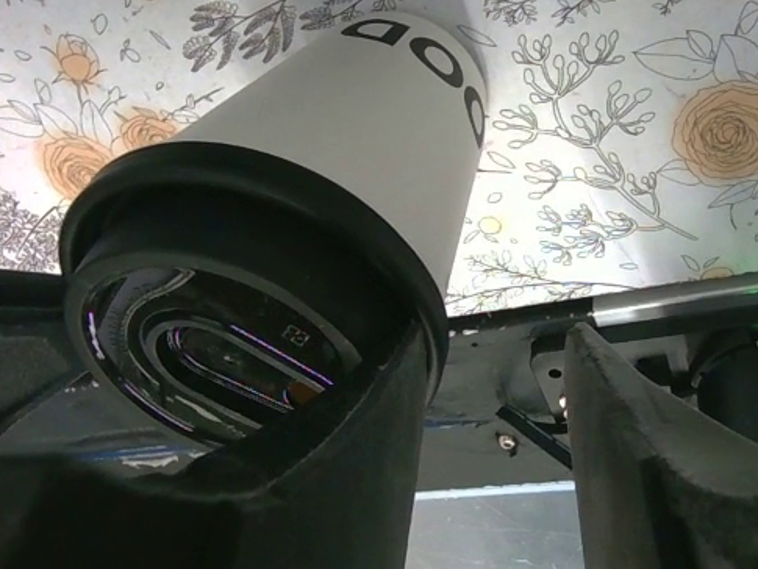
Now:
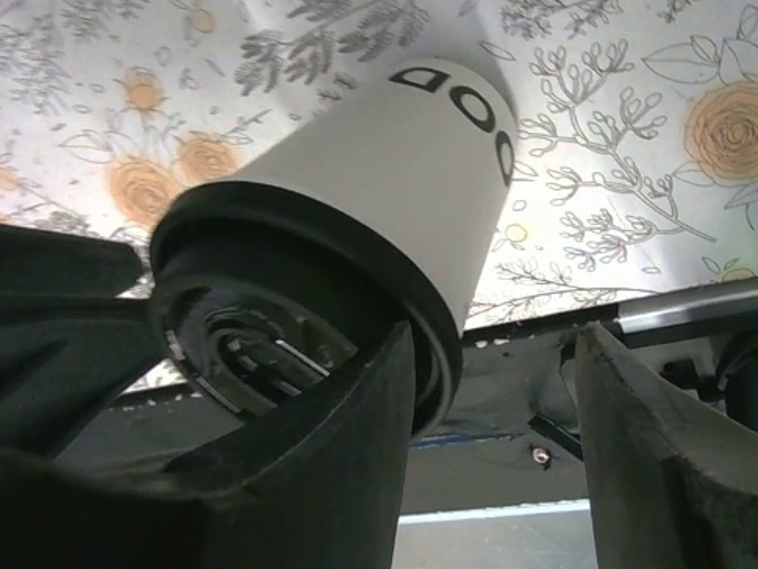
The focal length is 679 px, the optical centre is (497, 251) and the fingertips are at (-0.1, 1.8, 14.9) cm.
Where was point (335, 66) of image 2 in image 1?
[296, 43]
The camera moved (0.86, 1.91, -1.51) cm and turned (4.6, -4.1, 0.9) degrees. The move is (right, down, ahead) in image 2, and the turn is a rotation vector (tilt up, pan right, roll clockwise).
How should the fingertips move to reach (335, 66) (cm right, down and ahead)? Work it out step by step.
In image 1: (296, 43)
Lens distortion: small
Without the rotation = (296, 43) rotated by (-4.6, 4.1, -0.9) degrees = (349, 107)
Disparity in y = 107 - 66 = 41 px
Pixels from centre = 107 - 251 = -144 px
Depth = (focal length * move down - pixels from centre * move ahead) / disparity = (679 * 1.91 - (-144) * (-1.51)) / 41 = (1296.89 - 217.44) / 41 = 1079.45 / 41 = 26.3 cm
Right of the camera = (x - centre x) * depth / focal length = (335 - 497) * 26.3 / 679 = -6.3 cm
Down from the camera = (y - centre y) * depth / focal length = (66 - 251) * 26.3 / 679 = -7.2 cm
Offset = (right, down, depth) - fingertips = (-6.3, -7.2, 26.3) - (-0.1, 1.8, 14.9) = (-6.2, -9.0, 11.4) cm
Between the fingers? no
